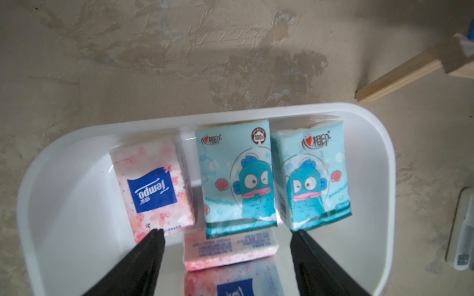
Query: An arm moving in from the image's right side grabs the first object it reaches horizontally. Which is it, the light blue packet at pixel (308, 152) or the pink packet at pixel (148, 165)?
Result: the light blue packet
Query: Suppose the pink packet at pixel (148, 165) leans over sideways onto the light blue packet at pixel (308, 152). Which side of the pink packet at pixel (148, 165) should be propped, left or right, camera's view?
Result: right
